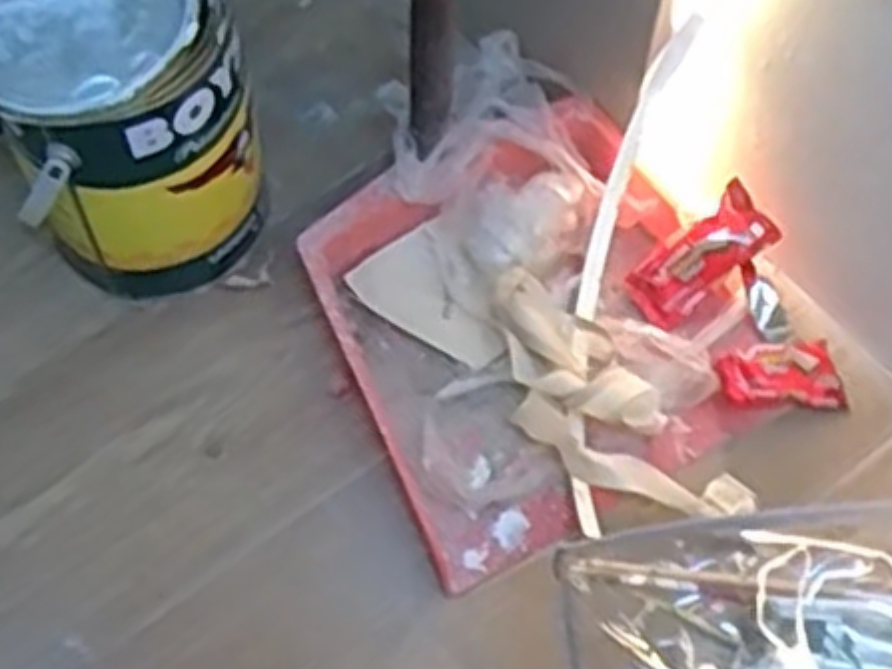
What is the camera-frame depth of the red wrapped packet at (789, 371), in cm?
84.2
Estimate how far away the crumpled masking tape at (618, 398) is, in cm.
83.4
